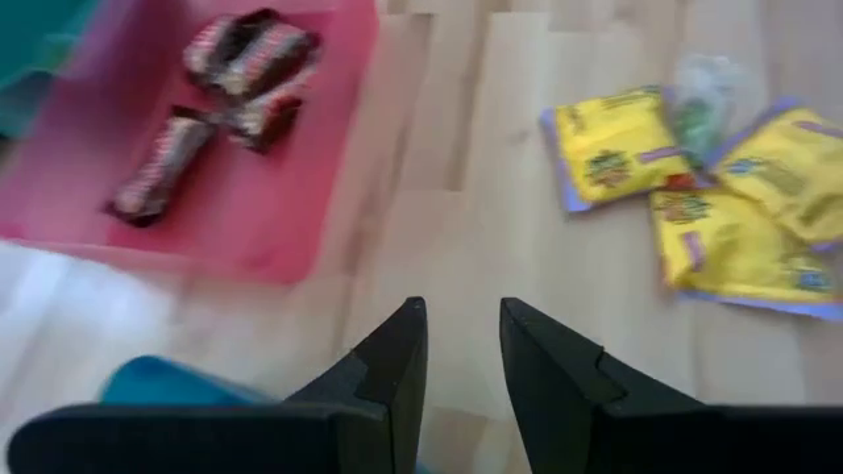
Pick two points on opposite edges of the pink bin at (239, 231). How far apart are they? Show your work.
Physical size: about 19.0 cm
Edge pixels: (42, 111), (343, 143)
Size in the image = sqrt((343 - 42)^2 + (143 - 111)^2) = 303 px
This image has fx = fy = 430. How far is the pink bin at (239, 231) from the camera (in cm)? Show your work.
Distance = focal length * physical size / size in the image = 430 * 19.0 / 303 = 27.0 cm
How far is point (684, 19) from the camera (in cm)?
29.1
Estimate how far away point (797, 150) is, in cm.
22.8
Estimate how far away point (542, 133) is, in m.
0.28
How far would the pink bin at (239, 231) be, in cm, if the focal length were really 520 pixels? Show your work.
Distance = focal length * physical size / size in the image = 520 * 19.0 / 303 = 32.6 cm
